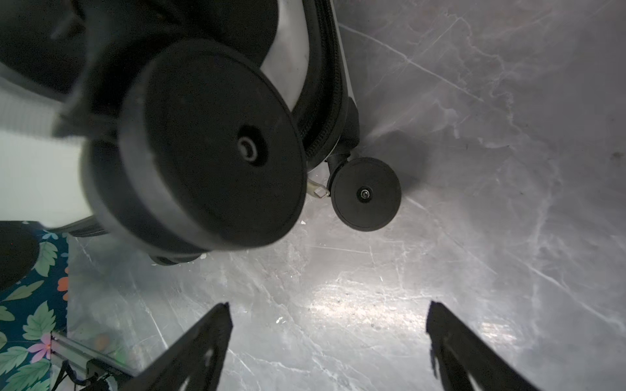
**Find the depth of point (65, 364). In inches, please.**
19.6 in.

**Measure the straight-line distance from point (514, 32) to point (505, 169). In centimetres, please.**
10.5 cm.

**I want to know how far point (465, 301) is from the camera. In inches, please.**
7.2 in.

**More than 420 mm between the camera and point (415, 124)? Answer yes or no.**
No.

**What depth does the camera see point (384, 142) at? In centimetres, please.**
21.6 cm.

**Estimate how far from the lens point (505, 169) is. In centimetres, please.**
17.6 cm.

